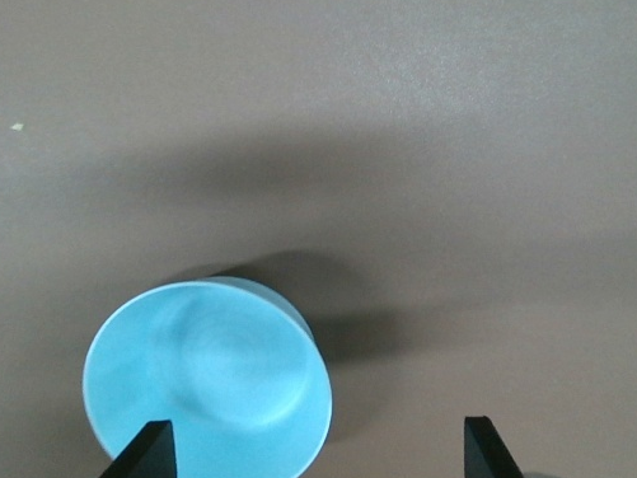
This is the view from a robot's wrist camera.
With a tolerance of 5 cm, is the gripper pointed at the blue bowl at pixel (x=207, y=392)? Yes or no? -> no
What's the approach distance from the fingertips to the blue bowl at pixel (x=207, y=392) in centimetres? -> ~11.8 cm
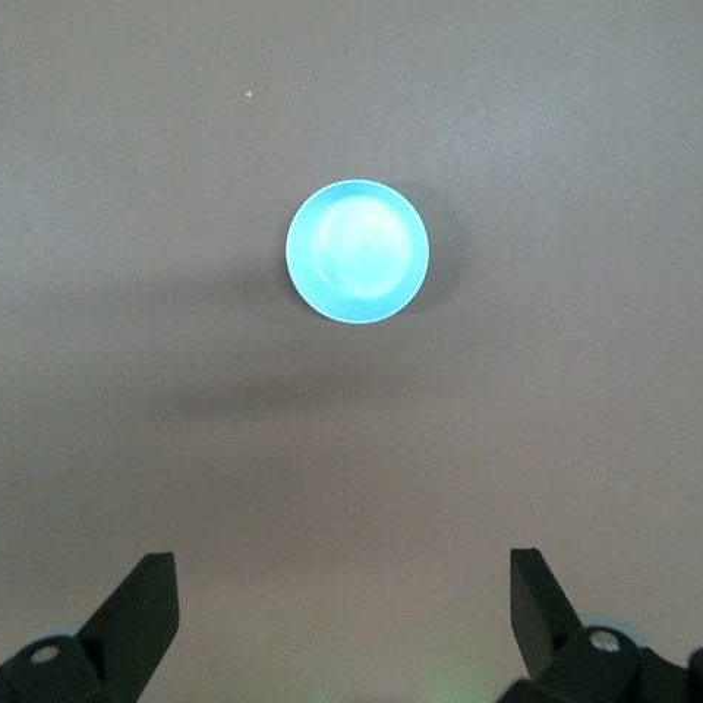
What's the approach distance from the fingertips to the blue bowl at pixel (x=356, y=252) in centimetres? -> ~36.7 cm
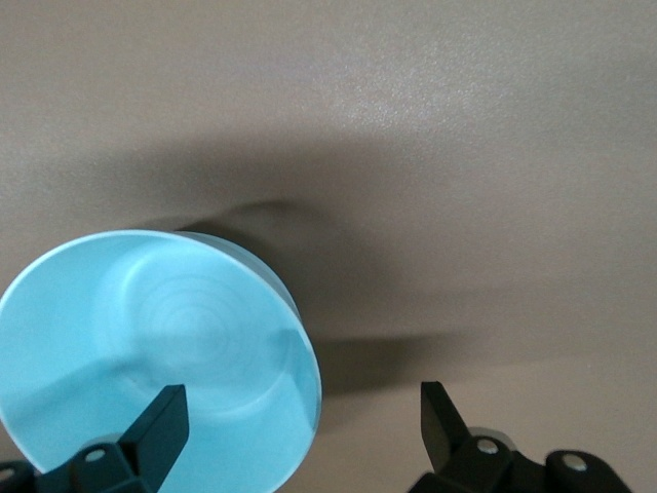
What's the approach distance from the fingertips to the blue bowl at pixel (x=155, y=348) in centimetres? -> ~2.6 cm
